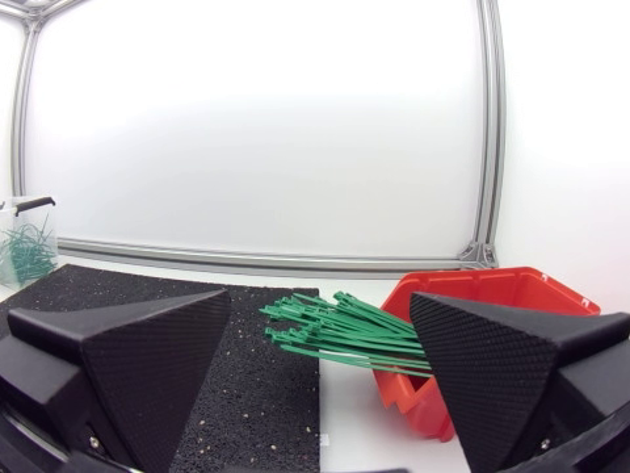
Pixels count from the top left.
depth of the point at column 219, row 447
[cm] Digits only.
20.2
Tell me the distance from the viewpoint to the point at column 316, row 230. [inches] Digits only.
24.9
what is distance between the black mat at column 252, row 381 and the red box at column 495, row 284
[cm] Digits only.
30.5
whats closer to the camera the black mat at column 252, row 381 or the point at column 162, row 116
black mat at column 252, row 381
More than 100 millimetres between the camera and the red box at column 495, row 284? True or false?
true
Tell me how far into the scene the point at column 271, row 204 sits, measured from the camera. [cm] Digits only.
62.0
